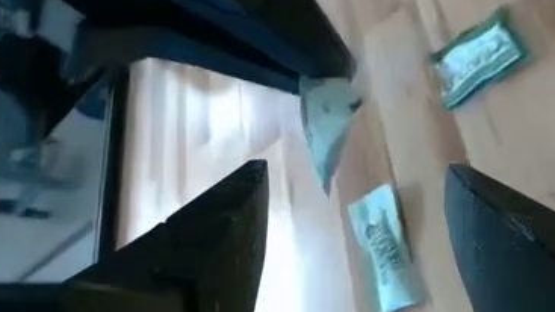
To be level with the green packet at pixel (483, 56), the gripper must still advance 0.135 metres.
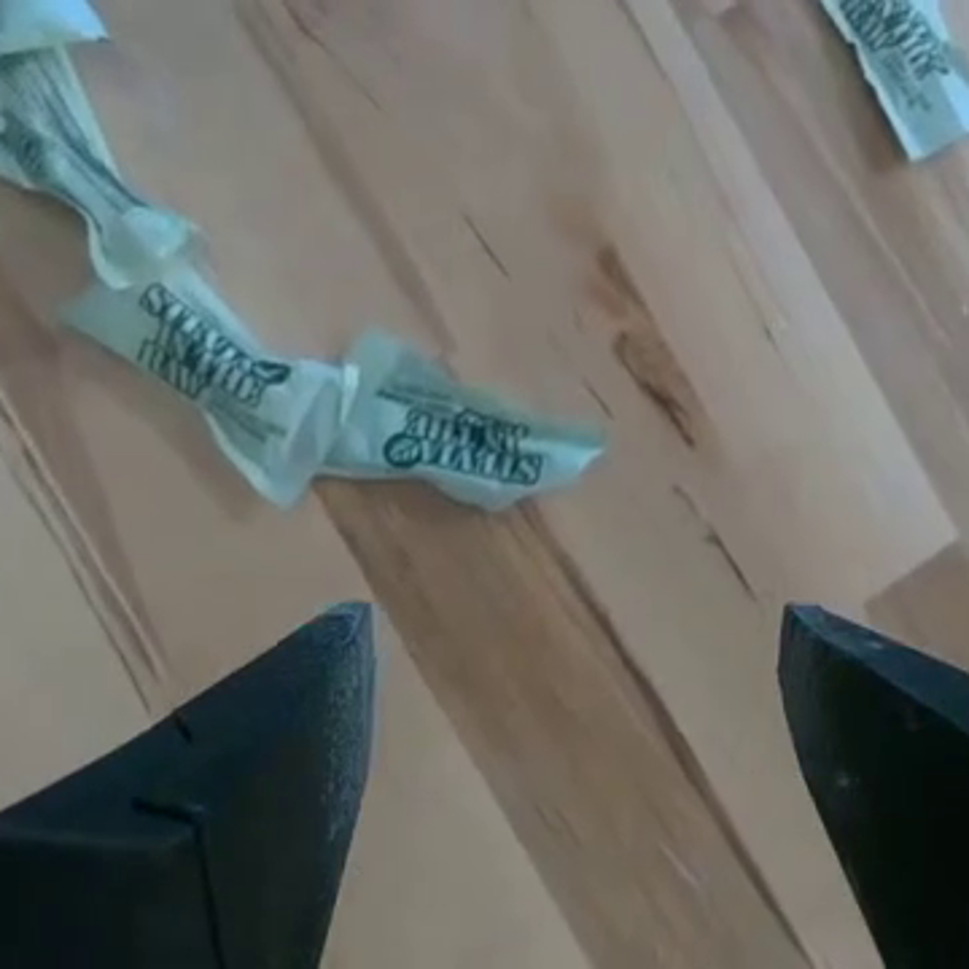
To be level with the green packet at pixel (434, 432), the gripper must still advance 0.087 metres.
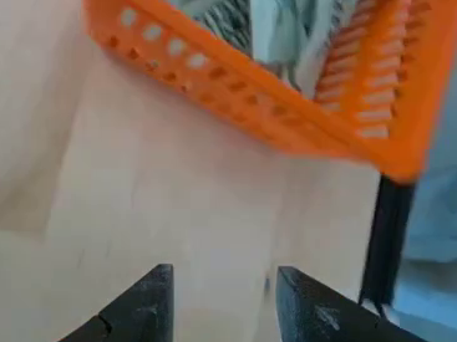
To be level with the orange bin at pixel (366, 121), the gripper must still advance 0.043 metres.
